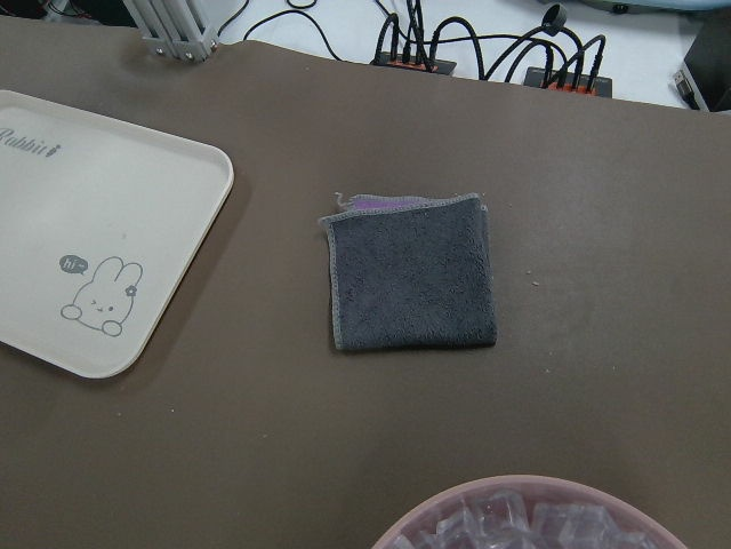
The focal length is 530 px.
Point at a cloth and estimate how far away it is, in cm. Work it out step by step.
Location: (409, 262)
Edge pixels: (330, 277), (489, 264)
Apparent size = √((489 − 330)² + (277 − 264)²) = 160 px
True size ≈ 12.4 cm
Depth = focal length × true size / apparent size = 530 × 12.4 / 160 = 41.1 cm
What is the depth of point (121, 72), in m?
0.541
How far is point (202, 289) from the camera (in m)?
0.434
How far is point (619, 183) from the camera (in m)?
0.435
